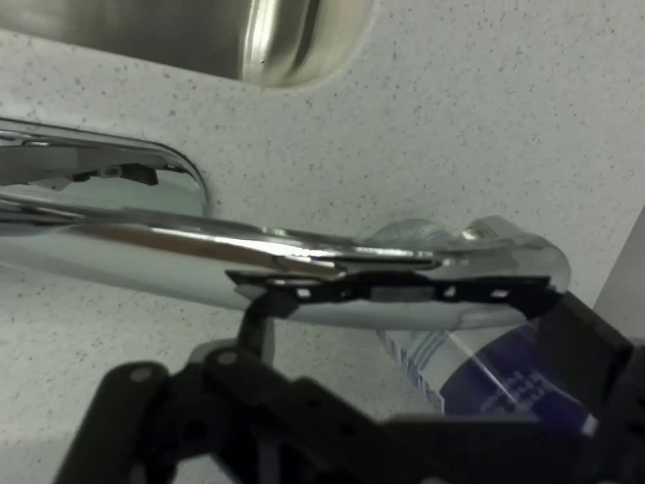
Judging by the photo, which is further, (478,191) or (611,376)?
(478,191)

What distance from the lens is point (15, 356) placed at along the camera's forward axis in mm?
238

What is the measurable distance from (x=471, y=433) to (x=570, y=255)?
1.011ft

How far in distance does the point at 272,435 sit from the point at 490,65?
242 mm

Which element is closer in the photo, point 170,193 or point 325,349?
point 170,193

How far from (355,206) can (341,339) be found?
3.47 inches

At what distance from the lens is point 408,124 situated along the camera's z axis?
26.5cm

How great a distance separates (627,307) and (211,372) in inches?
21.97

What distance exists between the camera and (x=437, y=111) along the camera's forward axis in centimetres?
26.9

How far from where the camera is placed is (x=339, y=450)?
0.08 m

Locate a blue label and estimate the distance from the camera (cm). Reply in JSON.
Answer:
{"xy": [496, 376], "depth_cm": 21.6}

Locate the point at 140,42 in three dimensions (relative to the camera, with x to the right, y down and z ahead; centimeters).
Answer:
(-7.9, -8.7, 21.2)

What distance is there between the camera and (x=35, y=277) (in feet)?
0.74

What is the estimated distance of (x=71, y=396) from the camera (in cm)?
25.7

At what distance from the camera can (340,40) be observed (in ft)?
0.81

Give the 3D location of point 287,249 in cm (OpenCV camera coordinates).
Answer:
(-1.0, 0.2, 13.6)

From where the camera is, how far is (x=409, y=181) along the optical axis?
280 millimetres

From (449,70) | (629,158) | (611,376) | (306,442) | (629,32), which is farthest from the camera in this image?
(629,158)
